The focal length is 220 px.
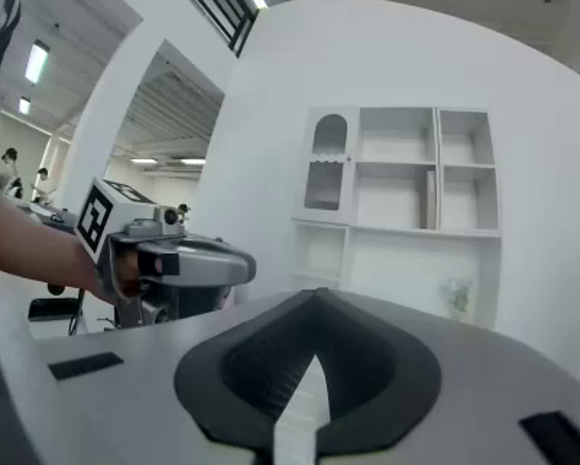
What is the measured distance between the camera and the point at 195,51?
4.362 feet

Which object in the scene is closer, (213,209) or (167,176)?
(213,209)

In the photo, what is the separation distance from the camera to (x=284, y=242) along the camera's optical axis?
1.36 meters

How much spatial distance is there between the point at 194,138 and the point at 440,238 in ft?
11.49

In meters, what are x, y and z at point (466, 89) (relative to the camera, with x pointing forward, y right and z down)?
(0.896, 1.096, -0.851)

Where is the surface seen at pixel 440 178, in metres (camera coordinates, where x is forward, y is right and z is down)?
(0.817, 0.672, -0.216)

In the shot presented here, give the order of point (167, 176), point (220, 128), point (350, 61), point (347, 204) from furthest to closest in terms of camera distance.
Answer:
point (167, 176)
point (220, 128)
point (350, 61)
point (347, 204)

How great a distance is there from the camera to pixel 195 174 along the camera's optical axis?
4.33 m

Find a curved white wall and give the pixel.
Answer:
(543,129)

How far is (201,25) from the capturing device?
4.141 ft

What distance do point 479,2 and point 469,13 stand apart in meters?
0.55

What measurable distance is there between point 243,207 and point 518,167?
1.72 m

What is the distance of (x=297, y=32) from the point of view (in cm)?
147.5

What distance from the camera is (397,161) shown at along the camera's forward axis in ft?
2.97

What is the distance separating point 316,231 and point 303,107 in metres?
0.87

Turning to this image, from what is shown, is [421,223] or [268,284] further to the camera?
[268,284]

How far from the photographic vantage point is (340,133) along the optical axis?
1.04 m

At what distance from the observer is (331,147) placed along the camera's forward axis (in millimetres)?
1056
